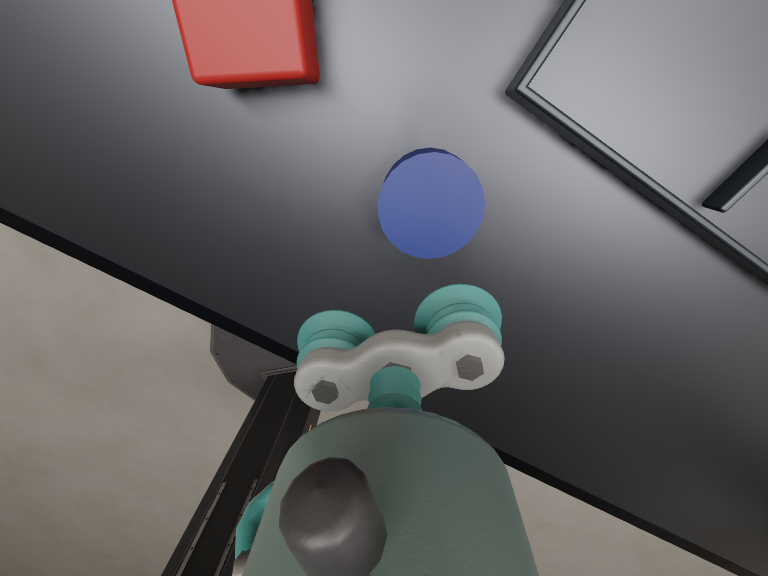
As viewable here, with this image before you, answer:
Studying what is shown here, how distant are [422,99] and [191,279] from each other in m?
0.311

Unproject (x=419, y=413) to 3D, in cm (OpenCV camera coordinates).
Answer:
(0.7, 2.4, 6.5)

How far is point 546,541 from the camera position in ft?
6.763

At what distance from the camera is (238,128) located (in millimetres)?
313

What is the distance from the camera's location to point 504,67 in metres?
0.280

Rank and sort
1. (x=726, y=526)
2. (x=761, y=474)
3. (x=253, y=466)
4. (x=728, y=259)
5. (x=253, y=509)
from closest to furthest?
(x=253, y=509), (x=728, y=259), (x=761, y=474), (x=726, y=526), (x=253, y=466)

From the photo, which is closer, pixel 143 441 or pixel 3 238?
pixel 3 238

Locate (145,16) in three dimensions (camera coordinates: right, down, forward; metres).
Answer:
(-0.197, -0.224, 0.279)

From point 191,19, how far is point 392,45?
148 mm

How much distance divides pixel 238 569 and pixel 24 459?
9.895 ft

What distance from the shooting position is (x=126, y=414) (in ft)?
5.831

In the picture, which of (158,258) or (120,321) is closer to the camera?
(158,258)

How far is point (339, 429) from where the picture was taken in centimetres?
6.3

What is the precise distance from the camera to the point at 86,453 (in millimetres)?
1943

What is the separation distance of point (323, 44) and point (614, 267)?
0.348 meters

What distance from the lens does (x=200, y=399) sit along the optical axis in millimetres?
1696

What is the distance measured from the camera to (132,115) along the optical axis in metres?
0.313

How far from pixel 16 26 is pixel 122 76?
3.50 inches

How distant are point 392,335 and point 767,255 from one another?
0.444m

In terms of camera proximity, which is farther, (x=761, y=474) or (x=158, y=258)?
(x=761, y=474)

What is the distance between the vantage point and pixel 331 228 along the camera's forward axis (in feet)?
1.149

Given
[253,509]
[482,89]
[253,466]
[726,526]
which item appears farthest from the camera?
[253,466]

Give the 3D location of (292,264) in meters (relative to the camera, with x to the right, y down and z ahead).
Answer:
(-0.100, -0.026, 0.371)
